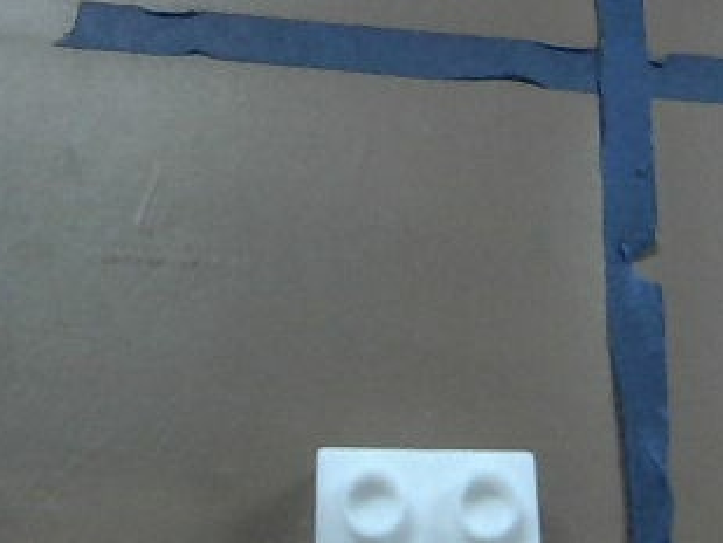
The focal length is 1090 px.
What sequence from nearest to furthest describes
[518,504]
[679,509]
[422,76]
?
1. [518,504]
2. [679,509]
3. [422,76]

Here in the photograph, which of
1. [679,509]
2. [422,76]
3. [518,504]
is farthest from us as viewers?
[422,76]

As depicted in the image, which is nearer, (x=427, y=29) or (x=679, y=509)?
(x=679, y=509)

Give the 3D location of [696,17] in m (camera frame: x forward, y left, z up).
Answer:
(0.211, -0.065, 0.049)

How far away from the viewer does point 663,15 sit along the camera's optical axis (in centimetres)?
21.0

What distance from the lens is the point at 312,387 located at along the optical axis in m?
0.18

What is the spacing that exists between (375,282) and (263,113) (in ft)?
0.12

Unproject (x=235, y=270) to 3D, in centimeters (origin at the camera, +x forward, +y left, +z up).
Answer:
(18.8, 2.2, 0.0)

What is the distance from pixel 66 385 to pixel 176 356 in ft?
0.06

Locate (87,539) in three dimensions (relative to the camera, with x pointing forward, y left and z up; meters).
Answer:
(0.172, 0.043, -0.042)

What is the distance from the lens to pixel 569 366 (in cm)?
18.6

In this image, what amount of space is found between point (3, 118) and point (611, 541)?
0.416 feet

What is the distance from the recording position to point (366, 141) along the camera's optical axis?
197mm

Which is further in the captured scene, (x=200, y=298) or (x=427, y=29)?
(x=427, y=29)

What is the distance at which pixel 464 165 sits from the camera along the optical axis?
0.20 m

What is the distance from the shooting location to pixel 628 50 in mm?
207

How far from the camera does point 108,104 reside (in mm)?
196

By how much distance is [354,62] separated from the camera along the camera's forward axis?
20.2cm

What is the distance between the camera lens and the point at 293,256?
7.44 inches

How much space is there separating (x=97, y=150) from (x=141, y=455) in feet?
0.18

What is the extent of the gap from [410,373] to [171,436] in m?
0.04

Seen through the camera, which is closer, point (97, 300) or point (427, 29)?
point (97, 300)

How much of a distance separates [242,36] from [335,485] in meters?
0.09
